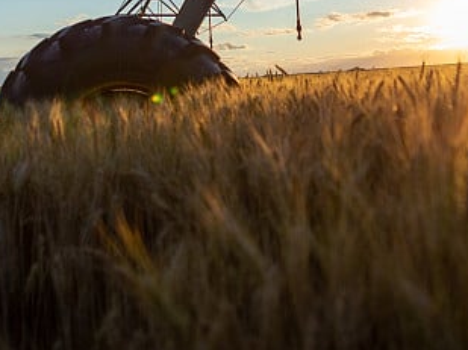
The large rubber tire @ (111,61) has a depth from the camera of four hundred ten centimetres.
